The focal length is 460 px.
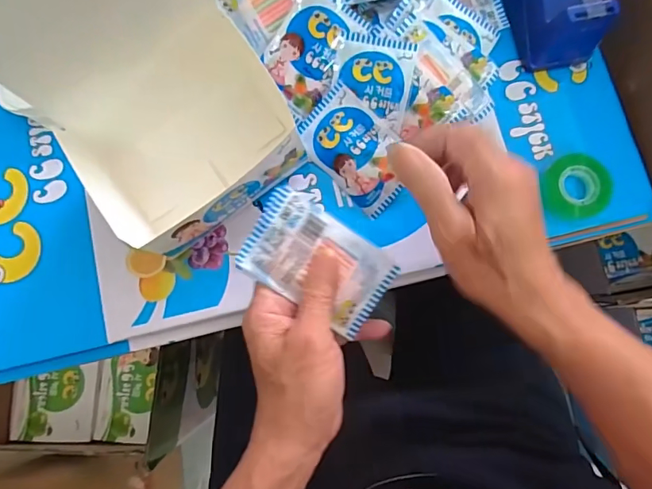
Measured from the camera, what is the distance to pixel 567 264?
0.543 m

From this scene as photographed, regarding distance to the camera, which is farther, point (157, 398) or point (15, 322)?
point (157, 398)

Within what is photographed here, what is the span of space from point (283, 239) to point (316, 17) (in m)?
0.187

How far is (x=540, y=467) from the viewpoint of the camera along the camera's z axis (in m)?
0.394

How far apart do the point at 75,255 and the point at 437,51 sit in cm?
34.5

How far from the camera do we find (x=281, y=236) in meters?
0.317

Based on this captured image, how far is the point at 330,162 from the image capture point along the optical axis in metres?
0.394

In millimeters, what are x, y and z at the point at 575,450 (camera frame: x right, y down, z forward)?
(218, 180, 395)

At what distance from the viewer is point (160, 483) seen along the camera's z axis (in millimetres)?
788

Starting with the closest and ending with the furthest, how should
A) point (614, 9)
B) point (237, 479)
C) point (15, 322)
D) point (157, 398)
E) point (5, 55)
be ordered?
point (5, 55) < point (237, 479) < point (614, 9) < point (15, 322) < point (157, 398)

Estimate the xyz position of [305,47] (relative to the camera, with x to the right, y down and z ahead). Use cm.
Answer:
(-1.7, -16.3, 37.6)

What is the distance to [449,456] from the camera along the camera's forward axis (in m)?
0.408

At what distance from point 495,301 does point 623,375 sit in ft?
0.280

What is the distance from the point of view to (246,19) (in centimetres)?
37.2

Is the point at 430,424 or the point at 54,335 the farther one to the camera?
the point at 430,424

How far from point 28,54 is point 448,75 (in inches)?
11.57

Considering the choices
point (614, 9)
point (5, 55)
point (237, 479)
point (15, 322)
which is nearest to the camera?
point (5, 55)

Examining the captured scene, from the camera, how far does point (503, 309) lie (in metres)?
0.275

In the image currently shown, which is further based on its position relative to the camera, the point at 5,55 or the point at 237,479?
the point at 237,479

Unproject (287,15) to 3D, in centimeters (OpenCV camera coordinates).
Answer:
(-3.1, -18.6, 36.9)

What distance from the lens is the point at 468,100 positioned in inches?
14.83

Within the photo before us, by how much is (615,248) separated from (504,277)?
1.534 feet

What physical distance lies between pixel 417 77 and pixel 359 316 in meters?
0.201
